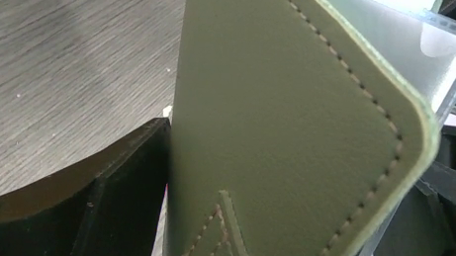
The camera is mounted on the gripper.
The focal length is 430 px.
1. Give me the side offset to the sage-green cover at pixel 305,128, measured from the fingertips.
0.9 centimeters right
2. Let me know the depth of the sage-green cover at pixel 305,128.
7.3 centimeters
